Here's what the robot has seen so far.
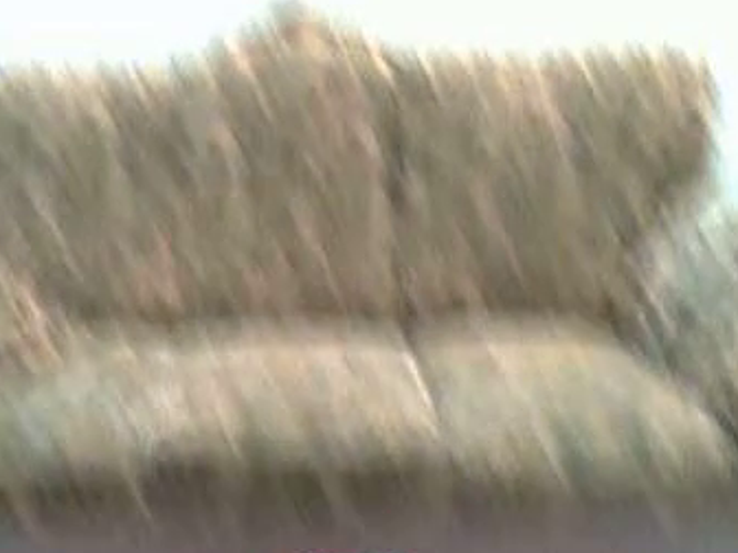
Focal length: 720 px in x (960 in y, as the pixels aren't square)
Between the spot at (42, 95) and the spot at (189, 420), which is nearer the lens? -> The spot at (189, 420).
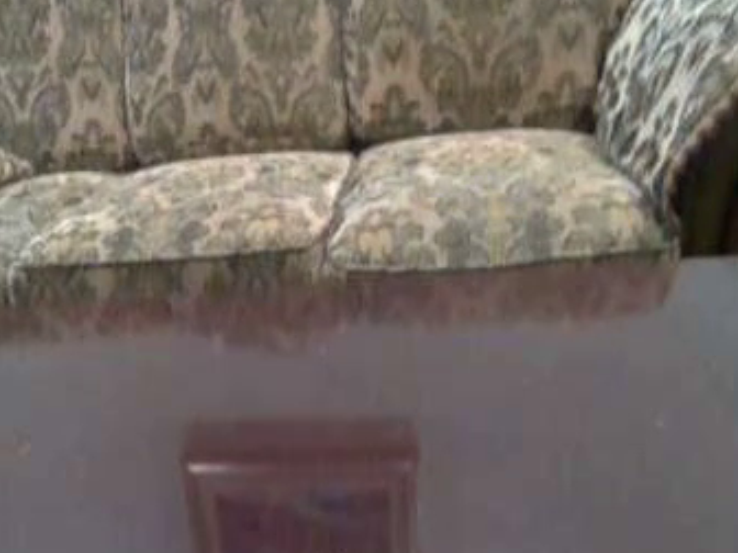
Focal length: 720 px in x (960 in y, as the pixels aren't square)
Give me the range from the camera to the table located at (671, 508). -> About 0.45 m from the camera.
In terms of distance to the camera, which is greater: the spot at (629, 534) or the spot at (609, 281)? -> I think the spot at (609, 281).
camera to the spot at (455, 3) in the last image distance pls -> I'd say 1.65 m.
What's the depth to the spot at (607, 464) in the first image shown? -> Estimated at 1.24 m.
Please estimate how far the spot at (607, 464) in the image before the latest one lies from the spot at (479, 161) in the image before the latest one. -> Around 0.74 m, point to point.
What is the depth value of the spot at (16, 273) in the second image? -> About 1.20 m from the camera.
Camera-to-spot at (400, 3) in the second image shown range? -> Estimated at 1.67 m.
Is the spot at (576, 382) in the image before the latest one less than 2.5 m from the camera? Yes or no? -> Yes
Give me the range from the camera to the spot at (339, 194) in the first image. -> Looks like 1.82 m.
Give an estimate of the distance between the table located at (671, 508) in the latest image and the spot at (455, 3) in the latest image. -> Close to 1.32 m.
